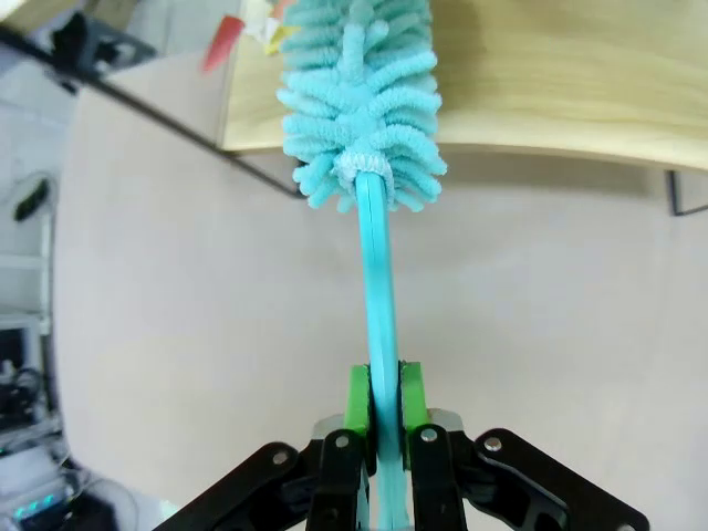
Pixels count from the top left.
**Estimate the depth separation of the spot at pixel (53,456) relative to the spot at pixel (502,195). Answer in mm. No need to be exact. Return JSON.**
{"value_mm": 1113}

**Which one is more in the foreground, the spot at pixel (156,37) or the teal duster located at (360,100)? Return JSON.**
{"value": "teal duster located at (360,100)"}

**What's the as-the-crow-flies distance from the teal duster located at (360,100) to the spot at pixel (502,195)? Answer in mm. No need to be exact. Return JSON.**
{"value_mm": 267}

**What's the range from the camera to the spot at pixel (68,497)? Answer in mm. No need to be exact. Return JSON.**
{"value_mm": 1388}

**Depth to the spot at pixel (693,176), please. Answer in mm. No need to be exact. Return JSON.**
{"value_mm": 323}

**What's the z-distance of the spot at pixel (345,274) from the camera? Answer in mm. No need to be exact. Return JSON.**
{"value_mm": 393}

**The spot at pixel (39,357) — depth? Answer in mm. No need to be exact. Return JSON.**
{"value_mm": 1445}

